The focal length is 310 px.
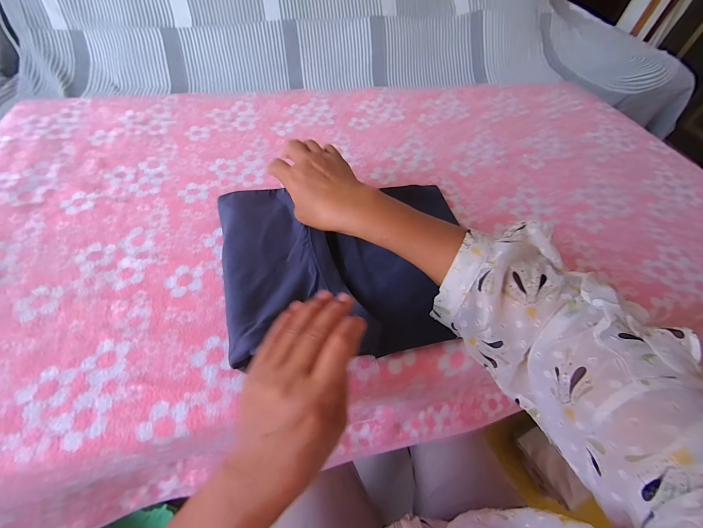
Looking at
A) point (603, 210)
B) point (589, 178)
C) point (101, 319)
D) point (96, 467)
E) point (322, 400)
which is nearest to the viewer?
point (322, 400)

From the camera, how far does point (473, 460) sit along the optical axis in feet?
1.64

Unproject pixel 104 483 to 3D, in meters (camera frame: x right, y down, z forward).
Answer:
(-0.306, 0.271, 0.384)

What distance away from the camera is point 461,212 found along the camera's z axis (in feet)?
1.56

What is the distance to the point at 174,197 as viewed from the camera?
0.45 metres

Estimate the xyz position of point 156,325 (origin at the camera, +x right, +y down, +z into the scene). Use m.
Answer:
(-0.206, 0.065, 0.328)

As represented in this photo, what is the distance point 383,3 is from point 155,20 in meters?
0.88

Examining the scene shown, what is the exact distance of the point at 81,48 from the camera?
1.18 m

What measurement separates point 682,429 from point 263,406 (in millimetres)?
260

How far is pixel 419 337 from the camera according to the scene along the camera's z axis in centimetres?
33.7

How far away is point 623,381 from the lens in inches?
8.57

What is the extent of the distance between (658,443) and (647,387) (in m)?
0.04

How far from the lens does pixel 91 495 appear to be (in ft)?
1.27

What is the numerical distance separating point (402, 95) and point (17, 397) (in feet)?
2.49

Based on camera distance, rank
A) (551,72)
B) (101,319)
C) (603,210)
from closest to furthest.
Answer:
1. (101,319)
2. (603,210)
3. (551,72)

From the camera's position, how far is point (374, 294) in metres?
0.36

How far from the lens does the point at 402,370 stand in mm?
325

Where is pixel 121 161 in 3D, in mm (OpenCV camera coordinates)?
(-358, -159, 484)

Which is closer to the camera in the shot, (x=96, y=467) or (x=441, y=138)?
(x=96, y=467)

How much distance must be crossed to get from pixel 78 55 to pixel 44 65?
0.14m

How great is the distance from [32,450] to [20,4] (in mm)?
1736

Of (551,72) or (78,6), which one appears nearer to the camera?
(78,6)

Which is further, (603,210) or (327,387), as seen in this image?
(603,210)
